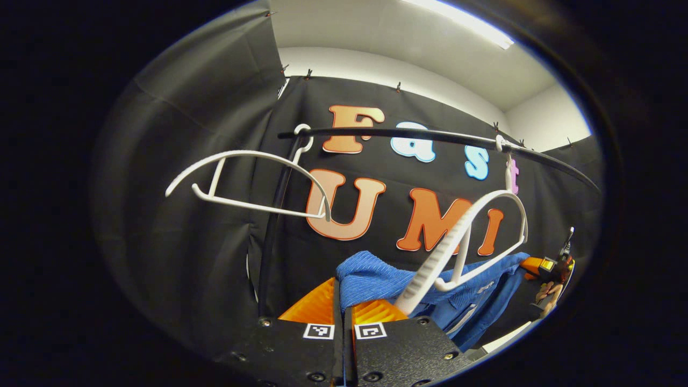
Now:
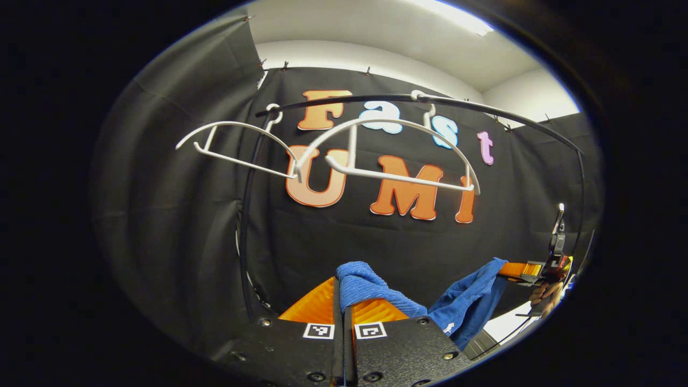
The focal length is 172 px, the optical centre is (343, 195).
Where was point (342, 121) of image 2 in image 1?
[372, 145]
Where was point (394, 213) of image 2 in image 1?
[420, 248]
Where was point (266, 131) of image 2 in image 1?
[294, 163]
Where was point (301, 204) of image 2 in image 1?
[322, 235]
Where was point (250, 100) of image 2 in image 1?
[269, 111]
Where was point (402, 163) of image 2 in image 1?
[434, 197]
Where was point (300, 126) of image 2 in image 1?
[325, 147]
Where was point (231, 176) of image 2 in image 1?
[245, 196]
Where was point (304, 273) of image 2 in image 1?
hidden
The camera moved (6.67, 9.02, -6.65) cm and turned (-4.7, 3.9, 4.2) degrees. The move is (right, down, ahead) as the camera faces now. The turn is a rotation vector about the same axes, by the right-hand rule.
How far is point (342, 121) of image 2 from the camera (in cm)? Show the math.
Match in image 1: (372, 145)
Lens distortion: too large to triangulate
Depth by eye ~ 80.7 cm
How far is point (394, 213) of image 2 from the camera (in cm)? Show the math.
Match in image 1: (420, 248)
Lens distortion: too large to triangulate
Depth by eye ~ 76.6 cm
